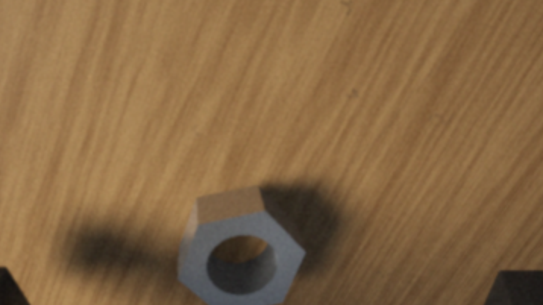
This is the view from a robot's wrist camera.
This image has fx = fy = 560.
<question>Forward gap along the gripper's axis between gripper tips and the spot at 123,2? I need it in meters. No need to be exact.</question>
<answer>0.04 m</answer>
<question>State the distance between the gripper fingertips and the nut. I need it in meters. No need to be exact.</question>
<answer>0.02 m</answer>
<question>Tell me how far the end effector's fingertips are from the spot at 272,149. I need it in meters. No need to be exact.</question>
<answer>0.03 m</answer>
